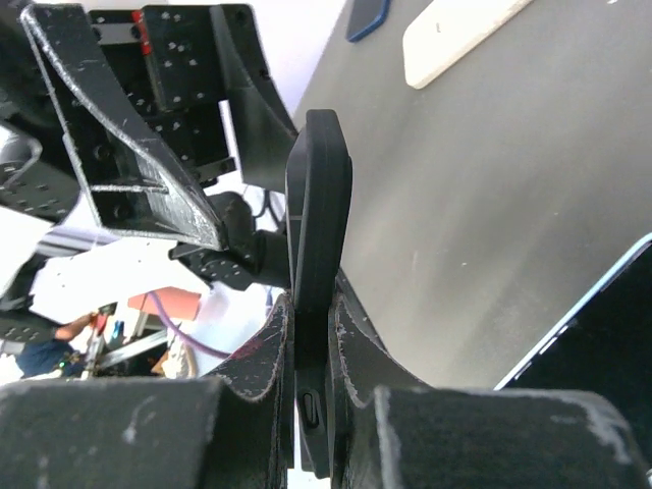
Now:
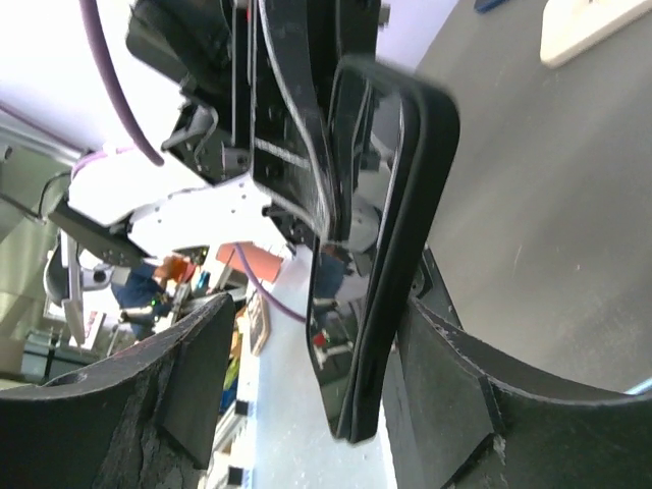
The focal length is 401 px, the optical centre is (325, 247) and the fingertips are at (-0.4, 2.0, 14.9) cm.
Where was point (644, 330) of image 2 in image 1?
[520, 311]
